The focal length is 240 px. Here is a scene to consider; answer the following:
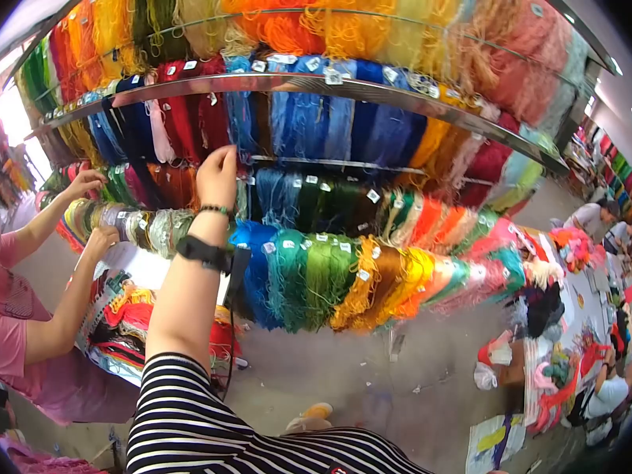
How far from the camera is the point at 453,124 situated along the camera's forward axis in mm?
381

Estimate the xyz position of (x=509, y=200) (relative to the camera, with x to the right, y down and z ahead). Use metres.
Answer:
(0.529, -0.101, 0.502)

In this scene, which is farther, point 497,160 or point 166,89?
point 166,89

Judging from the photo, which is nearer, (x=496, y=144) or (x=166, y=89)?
(x=496, y=144)

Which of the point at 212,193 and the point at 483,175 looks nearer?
the point at 212,193

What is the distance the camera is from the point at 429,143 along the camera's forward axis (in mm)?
423

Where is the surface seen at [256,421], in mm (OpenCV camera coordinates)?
(-333, 1057, 1061)

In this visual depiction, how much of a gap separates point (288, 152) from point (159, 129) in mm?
334

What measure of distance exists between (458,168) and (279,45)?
0.439m

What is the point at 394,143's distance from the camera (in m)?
0.443

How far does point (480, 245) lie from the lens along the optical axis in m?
0.609

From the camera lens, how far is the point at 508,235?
0.541 meters

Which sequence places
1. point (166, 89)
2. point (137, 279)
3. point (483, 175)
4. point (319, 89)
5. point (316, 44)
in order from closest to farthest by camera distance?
1. point (316, 44)
2. point (483, 175)
3. point (137, 279)
4. point (319, 89)
5. point (166, 89)

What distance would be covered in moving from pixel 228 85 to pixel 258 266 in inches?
62.67

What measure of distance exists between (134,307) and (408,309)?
27.63 inches

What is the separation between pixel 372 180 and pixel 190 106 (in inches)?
17.84

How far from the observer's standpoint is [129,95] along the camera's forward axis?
0.650 m

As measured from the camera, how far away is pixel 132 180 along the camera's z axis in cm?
62.5

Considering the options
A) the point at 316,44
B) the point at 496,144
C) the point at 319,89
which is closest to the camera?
the point at 316,44

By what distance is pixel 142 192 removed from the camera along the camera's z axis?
65.7 cm

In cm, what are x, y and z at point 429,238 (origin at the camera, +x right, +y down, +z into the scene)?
(32.1, 0.4, 63.8)

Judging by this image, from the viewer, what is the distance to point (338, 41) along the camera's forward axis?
30.0cm

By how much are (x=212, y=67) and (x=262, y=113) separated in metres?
0.142
